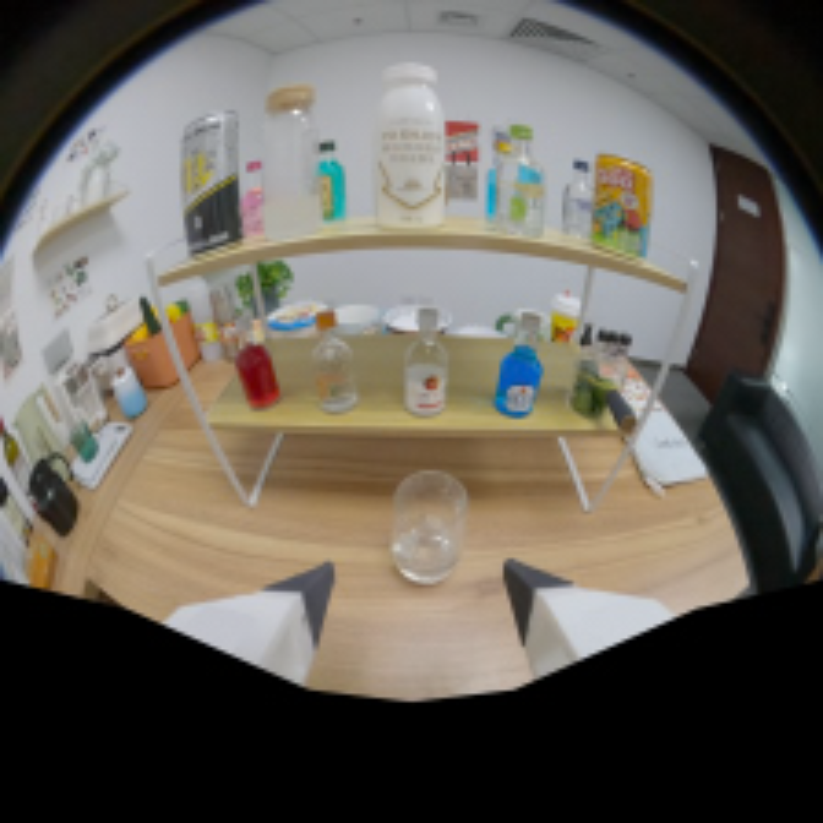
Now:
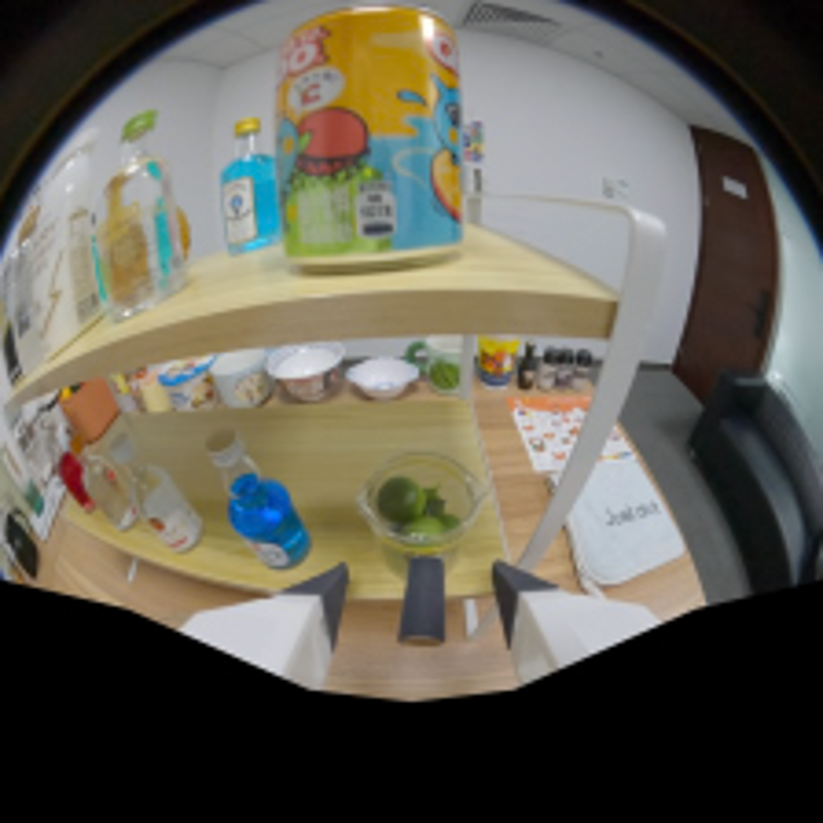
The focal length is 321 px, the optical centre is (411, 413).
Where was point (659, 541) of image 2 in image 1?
[689, 462]
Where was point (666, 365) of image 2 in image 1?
[681, 367]
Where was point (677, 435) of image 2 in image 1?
[689, 428]
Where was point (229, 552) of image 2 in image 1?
[474, 413]
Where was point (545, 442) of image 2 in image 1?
hidden
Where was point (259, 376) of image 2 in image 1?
[375, 330]
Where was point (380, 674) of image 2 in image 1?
[532, 542]
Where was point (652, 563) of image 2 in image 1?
[687, 475]
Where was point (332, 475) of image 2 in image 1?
hidden
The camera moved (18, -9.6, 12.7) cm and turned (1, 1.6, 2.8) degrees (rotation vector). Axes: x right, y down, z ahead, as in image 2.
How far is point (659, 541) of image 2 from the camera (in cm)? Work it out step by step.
Same point in image 1: (689, 462)
Lens distortion: too large to triangulate
Depth by eye ≈ 30.3 cm
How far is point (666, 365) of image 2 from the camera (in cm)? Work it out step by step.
Same point in image 1: (681, 367)
Lens distortion: too large to triangulate
Depth by eye ≈ 208.5 cm
